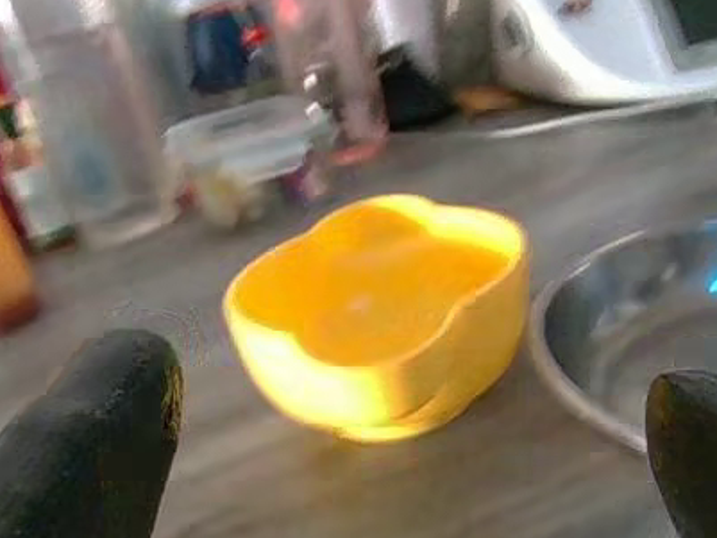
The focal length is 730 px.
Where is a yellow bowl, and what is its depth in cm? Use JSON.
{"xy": [378, 315], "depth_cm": 28.5}
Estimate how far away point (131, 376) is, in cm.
8.6
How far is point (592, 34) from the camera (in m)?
0.526
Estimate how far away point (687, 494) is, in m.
0.093
